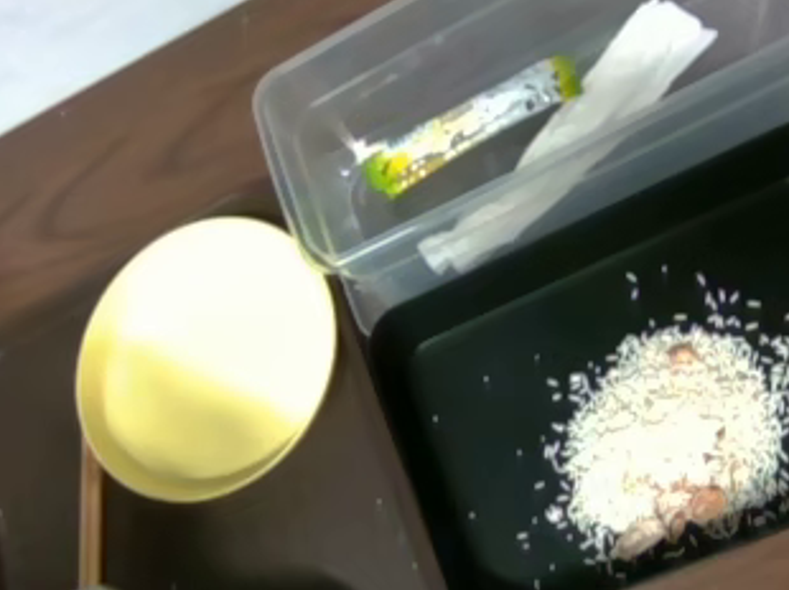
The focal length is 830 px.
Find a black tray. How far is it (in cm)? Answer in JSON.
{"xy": [775, 219], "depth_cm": 44.5}
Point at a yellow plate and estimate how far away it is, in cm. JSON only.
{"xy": [209, 342], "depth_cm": 53.9}
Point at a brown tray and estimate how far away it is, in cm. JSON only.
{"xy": [293, 563], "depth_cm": 48.2}
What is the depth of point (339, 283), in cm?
51.6
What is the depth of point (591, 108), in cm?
46.9
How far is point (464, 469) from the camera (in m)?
0.464
